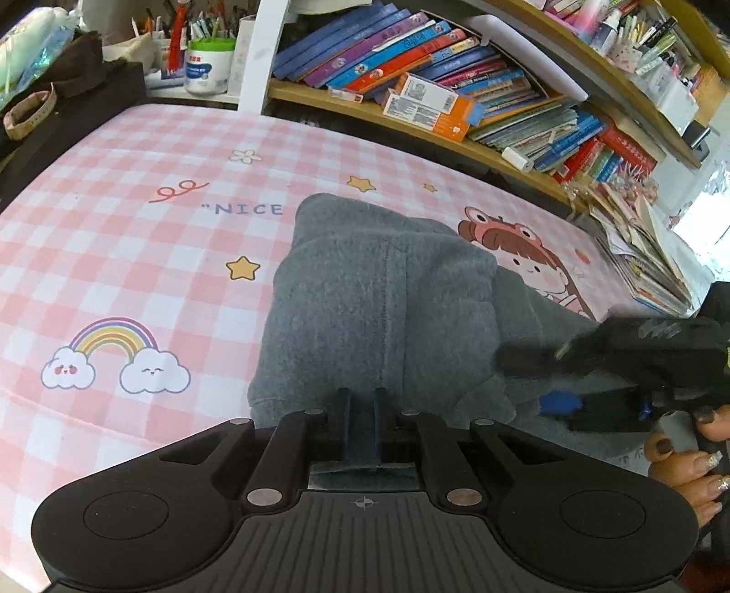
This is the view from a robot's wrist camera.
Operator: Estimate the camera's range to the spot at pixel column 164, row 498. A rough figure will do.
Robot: Depth: 53 millimeters.
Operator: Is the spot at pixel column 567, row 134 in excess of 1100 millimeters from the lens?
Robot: no
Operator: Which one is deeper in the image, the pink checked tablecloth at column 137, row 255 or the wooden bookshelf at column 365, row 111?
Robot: My answer is the wooden bookshelf.
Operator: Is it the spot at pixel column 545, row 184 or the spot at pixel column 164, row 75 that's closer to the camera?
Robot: Should be the spot at pixel column 164, row 75.
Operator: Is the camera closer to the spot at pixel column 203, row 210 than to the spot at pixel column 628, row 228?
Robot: yes
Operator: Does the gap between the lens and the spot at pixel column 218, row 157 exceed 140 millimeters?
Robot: yes
